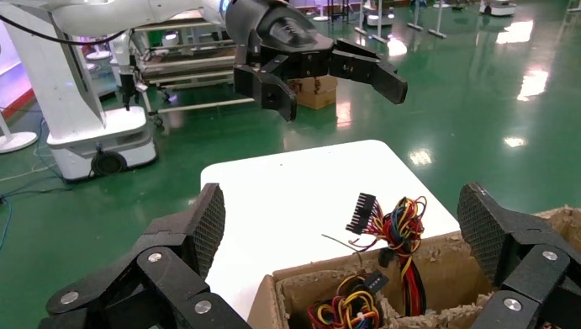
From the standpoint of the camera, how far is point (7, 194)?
228.7cm

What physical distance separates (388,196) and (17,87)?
4149 millimetres

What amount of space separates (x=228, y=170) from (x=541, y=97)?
2879 millimetres

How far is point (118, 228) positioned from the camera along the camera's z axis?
6.409 feet

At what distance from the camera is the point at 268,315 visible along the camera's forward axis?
0.340m

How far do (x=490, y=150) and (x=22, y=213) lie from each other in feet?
9.055

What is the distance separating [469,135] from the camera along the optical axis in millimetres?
2385

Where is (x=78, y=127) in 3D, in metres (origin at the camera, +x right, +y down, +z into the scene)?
(-1.234, -0.215, 2.228)

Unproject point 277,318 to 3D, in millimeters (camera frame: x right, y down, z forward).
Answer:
(-12, 140, 331)

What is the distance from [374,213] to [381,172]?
57.9 centimetres

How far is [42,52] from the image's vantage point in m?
1.991

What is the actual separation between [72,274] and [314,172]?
134.8 centimetres

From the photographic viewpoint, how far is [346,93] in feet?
10.575

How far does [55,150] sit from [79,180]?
0.794 feet

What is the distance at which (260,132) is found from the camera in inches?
108.84

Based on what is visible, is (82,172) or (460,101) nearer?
(82,172)

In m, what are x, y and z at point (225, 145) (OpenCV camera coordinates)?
(-0.452, -0.135, 2.637)

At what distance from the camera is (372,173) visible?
0.982 metres

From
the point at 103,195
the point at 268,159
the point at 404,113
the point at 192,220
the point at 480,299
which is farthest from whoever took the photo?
the point at 404,113

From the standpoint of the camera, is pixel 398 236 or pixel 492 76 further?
pixel 492 76

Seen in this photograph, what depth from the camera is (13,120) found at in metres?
3.255

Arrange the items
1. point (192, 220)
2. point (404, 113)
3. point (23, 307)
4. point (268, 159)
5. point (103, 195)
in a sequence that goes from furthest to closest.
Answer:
point (404, 113)
point (103, 195)
point (23, 307)
point (268, 159)
point (192, 220)

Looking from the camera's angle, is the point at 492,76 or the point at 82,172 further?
the point at 492,76
